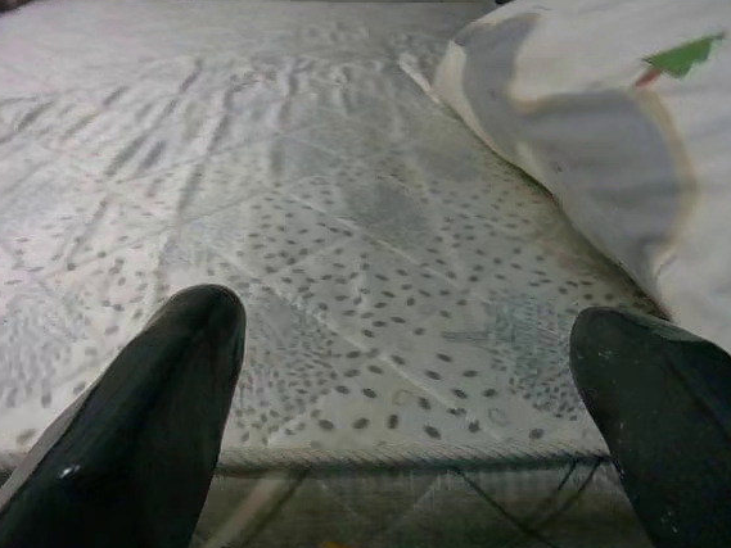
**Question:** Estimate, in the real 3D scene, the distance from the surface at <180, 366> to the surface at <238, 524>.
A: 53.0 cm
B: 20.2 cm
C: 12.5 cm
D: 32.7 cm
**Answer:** B

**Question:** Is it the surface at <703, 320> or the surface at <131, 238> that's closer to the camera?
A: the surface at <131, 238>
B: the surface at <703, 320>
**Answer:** B

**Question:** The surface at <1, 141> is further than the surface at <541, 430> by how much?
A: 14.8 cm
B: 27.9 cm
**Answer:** B

